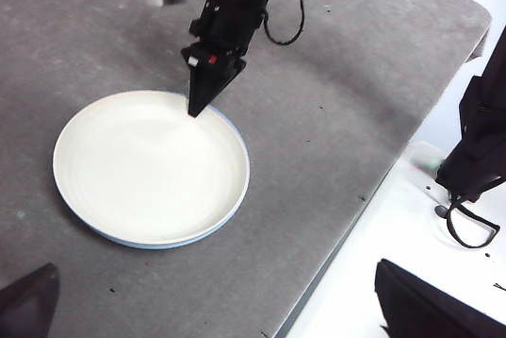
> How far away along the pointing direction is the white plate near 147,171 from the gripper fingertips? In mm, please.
374 millimeters
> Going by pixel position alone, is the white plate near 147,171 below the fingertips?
No
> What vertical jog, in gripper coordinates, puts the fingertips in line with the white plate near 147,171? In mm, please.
109 millimeters down
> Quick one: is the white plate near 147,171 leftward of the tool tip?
Yes
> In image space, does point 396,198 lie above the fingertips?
Yes
